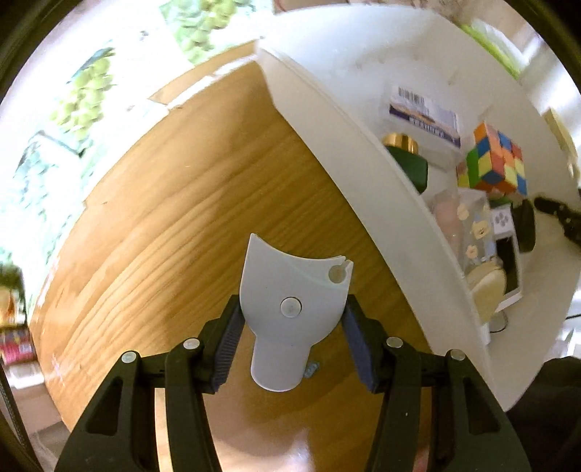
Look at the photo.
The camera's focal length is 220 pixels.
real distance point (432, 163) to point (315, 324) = 17cm
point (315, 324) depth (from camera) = 10cm
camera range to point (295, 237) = 16cm
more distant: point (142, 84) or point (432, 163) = point (142, 84)
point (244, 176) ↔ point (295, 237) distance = 6cm
